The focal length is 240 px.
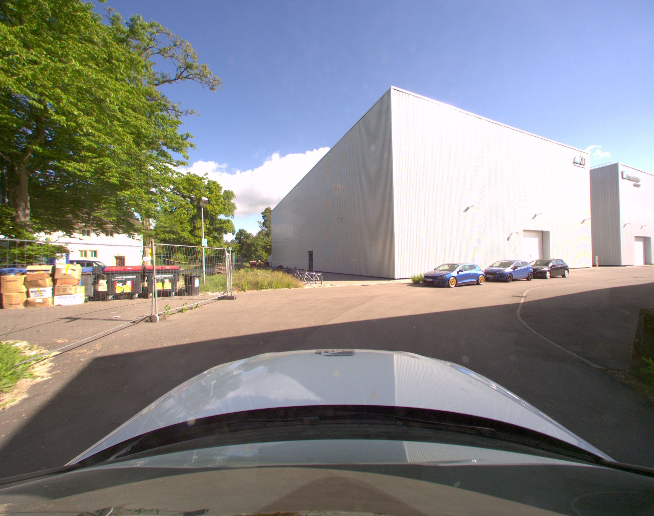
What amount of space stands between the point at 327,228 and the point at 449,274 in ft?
59.4

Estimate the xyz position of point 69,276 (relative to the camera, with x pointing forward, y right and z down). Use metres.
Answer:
(9.30, -9.98, 0.74)

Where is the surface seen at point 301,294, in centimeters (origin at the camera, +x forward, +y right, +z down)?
(1074, -130, 167)

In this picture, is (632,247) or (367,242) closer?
(367,242)

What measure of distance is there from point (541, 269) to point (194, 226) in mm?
54497

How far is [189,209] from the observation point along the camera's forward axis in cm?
4357

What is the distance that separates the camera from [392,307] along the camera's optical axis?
25.9 ft

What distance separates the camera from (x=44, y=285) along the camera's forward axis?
8.97m

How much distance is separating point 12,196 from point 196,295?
771 centimetres

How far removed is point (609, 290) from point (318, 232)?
26.2 metres

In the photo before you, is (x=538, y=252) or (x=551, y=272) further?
(x=538, y=252)

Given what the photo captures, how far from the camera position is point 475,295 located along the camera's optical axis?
10.8 m

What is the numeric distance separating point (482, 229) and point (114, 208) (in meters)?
25.8

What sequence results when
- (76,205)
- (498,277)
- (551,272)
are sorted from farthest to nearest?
1. (551,272)
2. (498,277)
3. (76,205)

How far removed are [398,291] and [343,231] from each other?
15148mm

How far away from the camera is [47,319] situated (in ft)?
22.3

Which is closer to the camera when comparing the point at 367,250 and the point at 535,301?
the point at 535,301

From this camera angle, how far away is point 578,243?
2916cm

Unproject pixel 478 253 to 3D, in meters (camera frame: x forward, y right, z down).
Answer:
(21.92, 13.15, -0.26)

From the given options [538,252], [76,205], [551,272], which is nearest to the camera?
[76,205]

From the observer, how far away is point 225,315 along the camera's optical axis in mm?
6750

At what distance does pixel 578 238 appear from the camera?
29225 millimetres

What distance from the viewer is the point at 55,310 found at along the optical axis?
7889 millimetres
